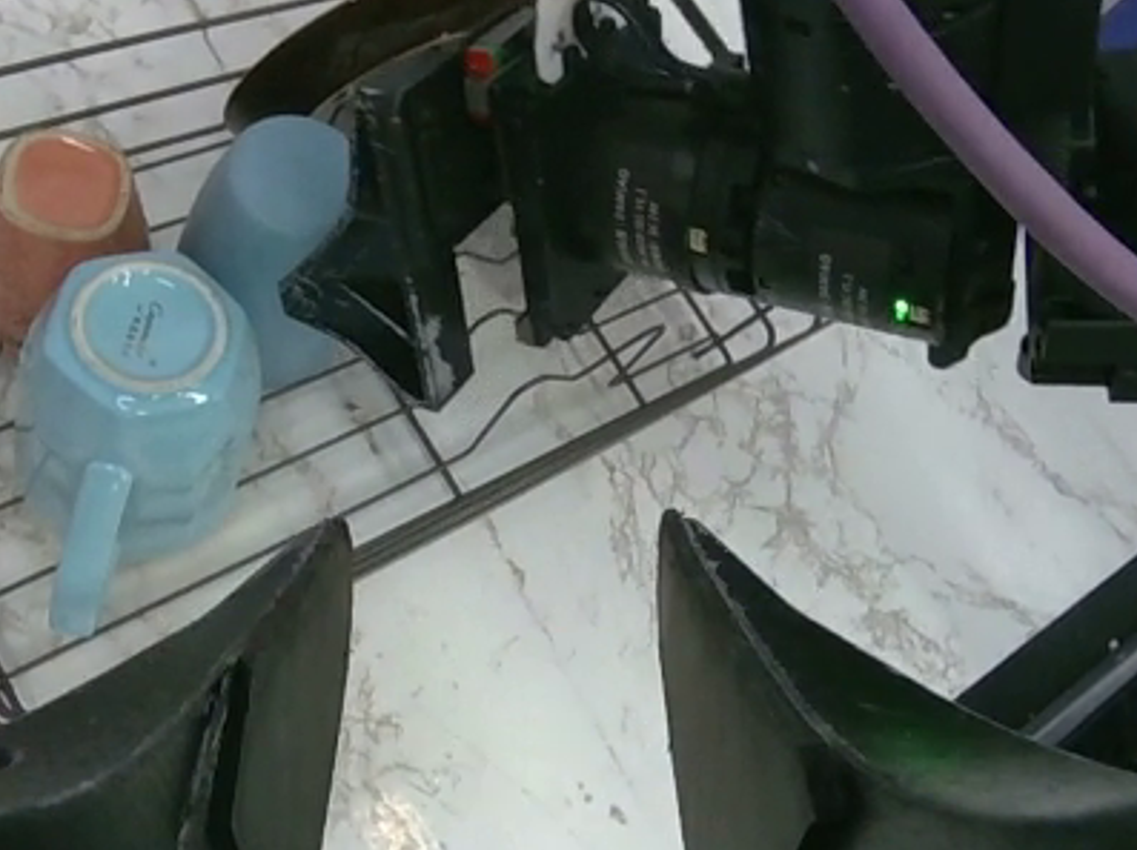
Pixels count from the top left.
For my lab report, what is the width of the light-blue mug at (138,362) (inches)? Reply in plain English. -> Somewhere near 2.8 inches.
Next: the light-blue mug at (138,362) or the dish rack at (336,462), which is closer to the camera? Reply in plain English. -> It's the light-blue mug.
